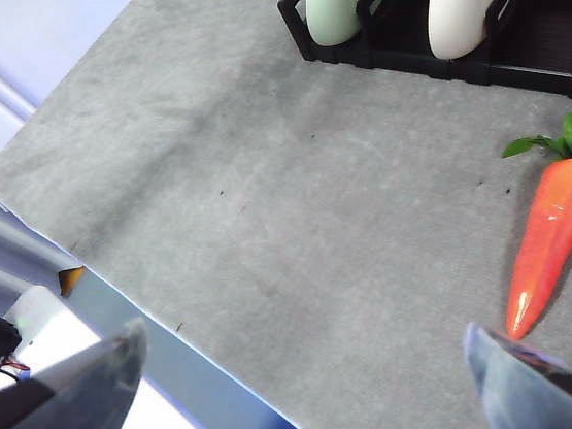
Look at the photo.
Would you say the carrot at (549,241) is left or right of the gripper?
Looks like right.
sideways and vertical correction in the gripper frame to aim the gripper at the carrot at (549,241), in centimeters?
Go 17.0 cm right and 4.5 cm down.
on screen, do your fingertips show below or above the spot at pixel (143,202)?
The fingertips appear below the spot at pixel (143,202) in the picture.
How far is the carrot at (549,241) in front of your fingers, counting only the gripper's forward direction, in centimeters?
About 19.4 cm.
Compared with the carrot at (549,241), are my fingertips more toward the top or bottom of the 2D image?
The fingertips are closer to the bottom edge than the carrot at (549,241).
